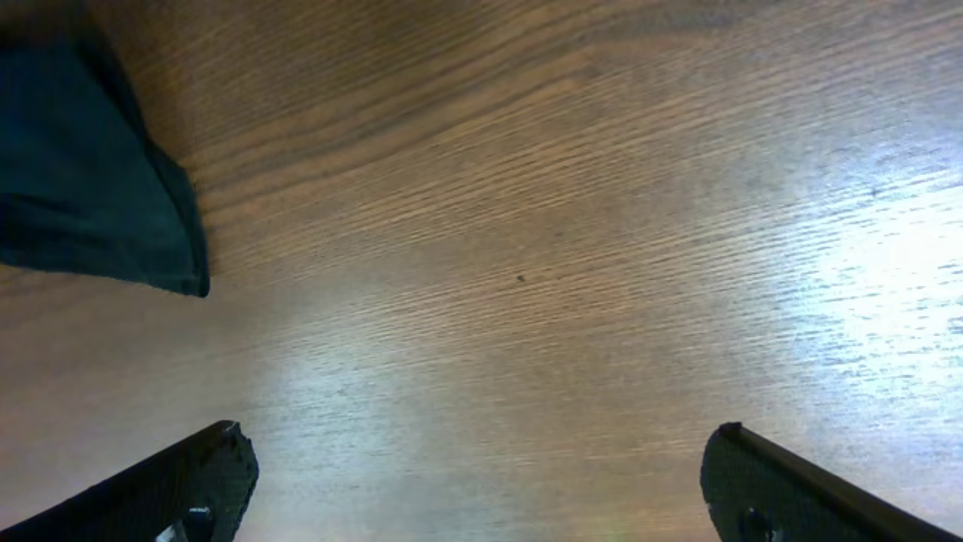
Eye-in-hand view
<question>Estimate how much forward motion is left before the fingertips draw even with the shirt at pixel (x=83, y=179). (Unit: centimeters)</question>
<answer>16.5</answer>
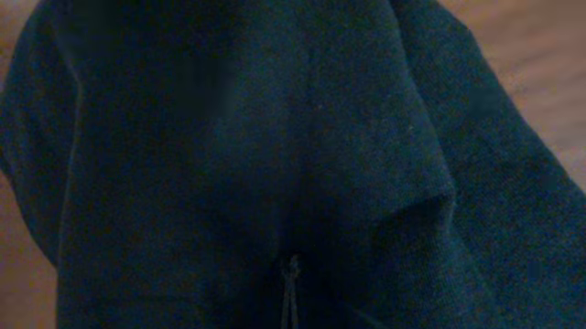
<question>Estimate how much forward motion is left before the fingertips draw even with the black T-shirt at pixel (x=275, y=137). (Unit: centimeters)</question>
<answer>2.4</answer>
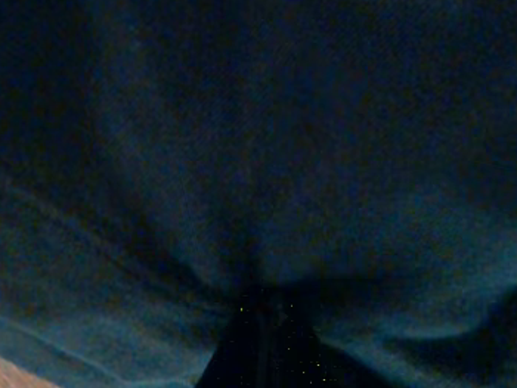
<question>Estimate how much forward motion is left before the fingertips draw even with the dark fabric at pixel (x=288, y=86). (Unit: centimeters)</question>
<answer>1.5</answer>
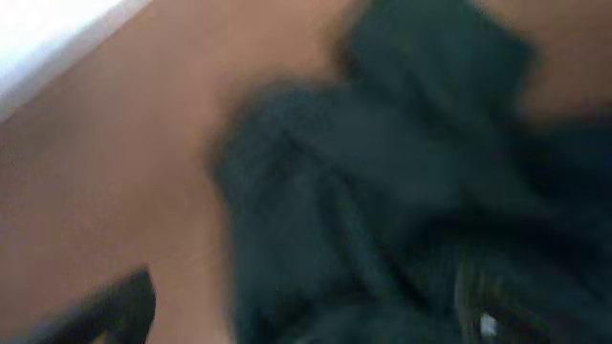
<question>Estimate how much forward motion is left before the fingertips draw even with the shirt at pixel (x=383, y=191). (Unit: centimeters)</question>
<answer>13.0</answer>
